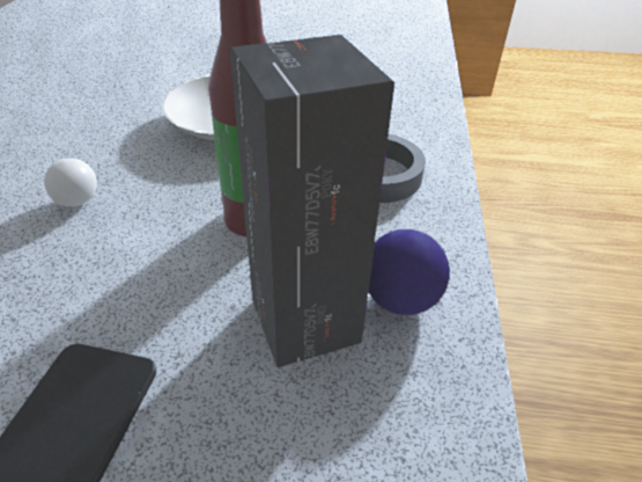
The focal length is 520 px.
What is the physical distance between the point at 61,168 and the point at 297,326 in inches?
11.29

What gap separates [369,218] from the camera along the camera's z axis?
1.008ft

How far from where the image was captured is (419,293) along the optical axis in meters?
0.37

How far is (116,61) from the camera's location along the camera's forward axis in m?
0.77

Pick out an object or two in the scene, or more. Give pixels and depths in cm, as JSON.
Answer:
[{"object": "ball", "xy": [408, 272], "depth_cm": 36.9}, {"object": "box", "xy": [310, 187], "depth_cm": 27.5}]

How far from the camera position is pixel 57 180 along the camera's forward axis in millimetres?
471

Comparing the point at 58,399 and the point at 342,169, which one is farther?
the point at 58,399

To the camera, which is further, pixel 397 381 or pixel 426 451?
pixel 397 381

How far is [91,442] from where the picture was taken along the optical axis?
0.32m

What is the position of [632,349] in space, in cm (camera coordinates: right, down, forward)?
(73.8, 25.6, 124.6)

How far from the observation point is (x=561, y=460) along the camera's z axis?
1038 millimetres

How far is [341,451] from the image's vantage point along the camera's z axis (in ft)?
1.08

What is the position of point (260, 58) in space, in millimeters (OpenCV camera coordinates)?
(-32, -96, 269)

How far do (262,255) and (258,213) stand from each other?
0.107 feet

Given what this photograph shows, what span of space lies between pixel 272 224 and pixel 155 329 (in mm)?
169

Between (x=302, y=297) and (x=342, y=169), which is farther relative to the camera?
(x=302, y=297)

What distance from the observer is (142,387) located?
0.35 m

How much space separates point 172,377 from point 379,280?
163mm
